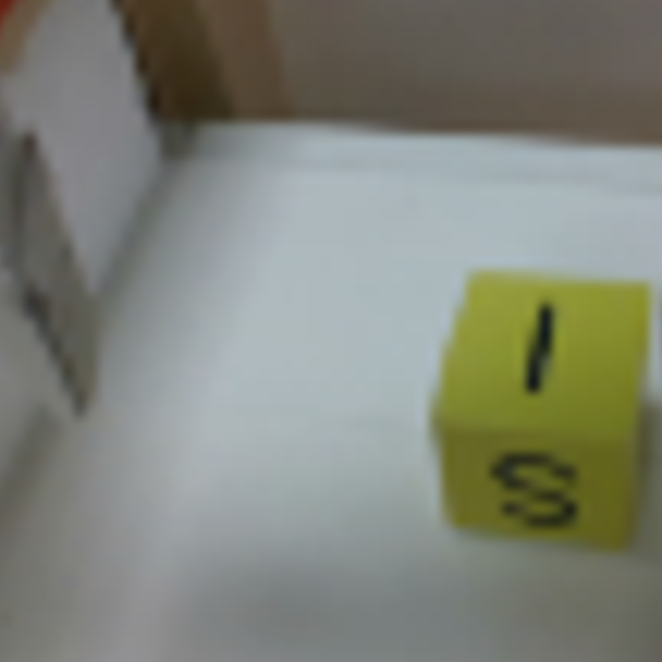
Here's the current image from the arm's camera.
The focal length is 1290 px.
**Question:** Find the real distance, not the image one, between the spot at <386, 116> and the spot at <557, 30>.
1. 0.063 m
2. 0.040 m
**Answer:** 1. 0.063 m

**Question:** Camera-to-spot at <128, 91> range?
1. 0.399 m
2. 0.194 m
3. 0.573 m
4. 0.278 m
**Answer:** 4. 0.278 m

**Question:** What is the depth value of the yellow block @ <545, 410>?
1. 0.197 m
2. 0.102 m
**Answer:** 1. 0.197 m

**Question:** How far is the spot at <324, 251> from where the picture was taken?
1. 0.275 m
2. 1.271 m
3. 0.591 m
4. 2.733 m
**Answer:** 1. 0.275 m

